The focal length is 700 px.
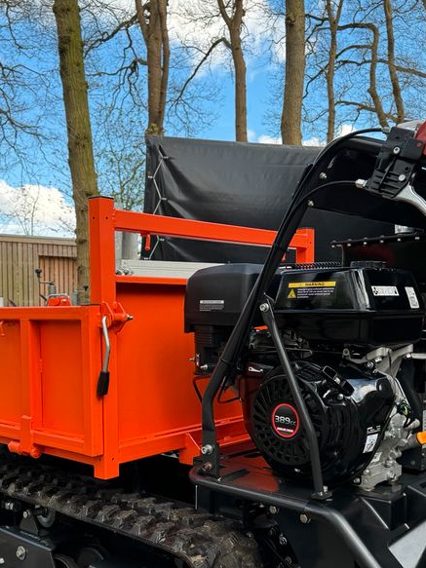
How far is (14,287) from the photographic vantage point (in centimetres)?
1745

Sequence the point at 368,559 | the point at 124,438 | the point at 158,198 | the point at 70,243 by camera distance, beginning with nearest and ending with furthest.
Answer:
the point at 368,559 → the point at 124,438 → the point at 158,198 → the point at 70,243

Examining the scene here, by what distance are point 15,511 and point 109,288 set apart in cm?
155

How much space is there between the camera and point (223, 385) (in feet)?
9.14

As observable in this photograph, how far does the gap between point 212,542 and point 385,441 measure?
77cm

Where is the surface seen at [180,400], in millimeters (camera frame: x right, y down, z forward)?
(-148, 537, 3162)

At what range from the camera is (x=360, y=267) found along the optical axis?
2522 millimetres

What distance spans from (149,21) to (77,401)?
13.5m

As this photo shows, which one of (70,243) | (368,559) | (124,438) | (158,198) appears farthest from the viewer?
(70,243)

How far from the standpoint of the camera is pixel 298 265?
313 centimetres

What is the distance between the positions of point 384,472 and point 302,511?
0.41 m

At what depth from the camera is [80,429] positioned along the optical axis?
9.29ft

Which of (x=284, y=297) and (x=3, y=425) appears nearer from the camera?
(x=284, y=297)

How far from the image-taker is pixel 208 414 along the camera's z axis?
2771mm

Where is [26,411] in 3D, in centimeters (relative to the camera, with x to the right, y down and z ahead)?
(-83, 57, 306)

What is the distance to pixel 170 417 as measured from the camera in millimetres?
3104

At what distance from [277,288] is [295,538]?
95 cm

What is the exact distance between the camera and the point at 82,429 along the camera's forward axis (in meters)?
2.81

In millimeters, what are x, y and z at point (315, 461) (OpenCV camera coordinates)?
(354, 614, 2372)

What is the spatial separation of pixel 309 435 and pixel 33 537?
167 cm

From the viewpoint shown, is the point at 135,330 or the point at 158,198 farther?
the point at 158,198

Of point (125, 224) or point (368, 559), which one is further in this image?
point (125, 224)

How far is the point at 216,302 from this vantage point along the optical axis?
111 inches
